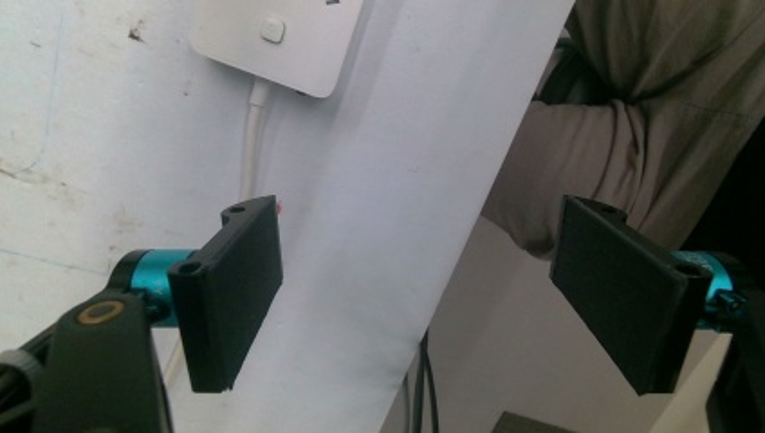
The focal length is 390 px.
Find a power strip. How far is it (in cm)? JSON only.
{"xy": [276, 38], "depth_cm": 22.0}
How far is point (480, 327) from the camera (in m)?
1.070
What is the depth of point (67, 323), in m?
0.062
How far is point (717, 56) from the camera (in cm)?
39.1
